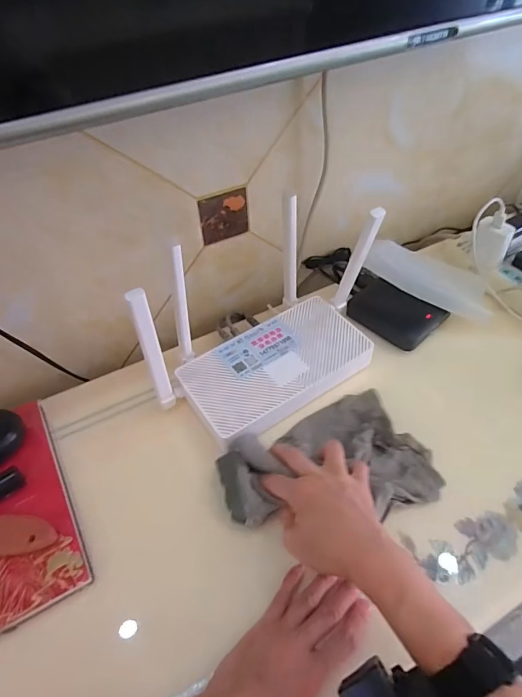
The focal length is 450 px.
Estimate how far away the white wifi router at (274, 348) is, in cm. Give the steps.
Opposite edges: (133, 326), (385, 215)
True span ~ 28.2 cm
Span in the image = sqrt((385 - 133)**2 + (326 - 215)**2) = 275 px
Depth = focal length * true span / span in the image = 450 * 28.2 / 275 = 46.1 cm
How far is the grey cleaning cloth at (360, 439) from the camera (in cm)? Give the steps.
Opposite edges: (233, 521), (426, 447)
True span ~ 20.1 cm
Span in the image = sqrt((426 - 233)**2 + (521 - 447)**2) = 207 px
Depth = focal length * true span / span in the image = 450 * 20.1 / 207 = 43.7 cm
